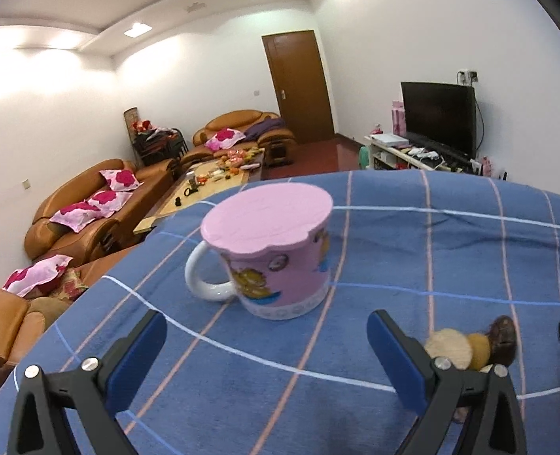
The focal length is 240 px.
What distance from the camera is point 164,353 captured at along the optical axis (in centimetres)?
16.3

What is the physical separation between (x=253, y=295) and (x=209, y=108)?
412.9 cm

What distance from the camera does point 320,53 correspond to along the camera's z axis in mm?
3312

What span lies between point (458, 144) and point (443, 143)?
0.165 meters

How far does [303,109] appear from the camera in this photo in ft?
12.387

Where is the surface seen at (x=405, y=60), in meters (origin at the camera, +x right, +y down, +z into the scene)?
(1.119, -1.482, 1.547)

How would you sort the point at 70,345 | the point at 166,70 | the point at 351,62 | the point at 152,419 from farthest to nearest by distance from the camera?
the point at 166,70, the point at 351,62, the point at 70,345, the point at 152,419

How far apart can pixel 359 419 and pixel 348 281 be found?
12.5 centimetres

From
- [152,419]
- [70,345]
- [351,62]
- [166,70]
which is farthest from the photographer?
[166,70]

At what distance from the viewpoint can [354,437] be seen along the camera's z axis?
0.093m

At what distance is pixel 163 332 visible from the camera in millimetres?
94

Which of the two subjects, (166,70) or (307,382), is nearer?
(307,382)

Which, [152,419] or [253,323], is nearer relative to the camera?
[152,419]

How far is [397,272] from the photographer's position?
0.201 m

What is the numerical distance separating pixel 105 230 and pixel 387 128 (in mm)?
2866

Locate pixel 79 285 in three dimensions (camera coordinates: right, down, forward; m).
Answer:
(-1.033, 0.284, 0.905)

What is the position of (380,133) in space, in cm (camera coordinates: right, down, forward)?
(95.1, -89.4, 202.3)

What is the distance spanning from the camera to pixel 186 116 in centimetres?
358.2

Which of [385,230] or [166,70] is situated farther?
[166,70]

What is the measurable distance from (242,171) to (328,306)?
1638 millimetres

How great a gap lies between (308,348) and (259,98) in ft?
13.533

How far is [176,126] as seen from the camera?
3625mm

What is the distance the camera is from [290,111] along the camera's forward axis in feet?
12.381
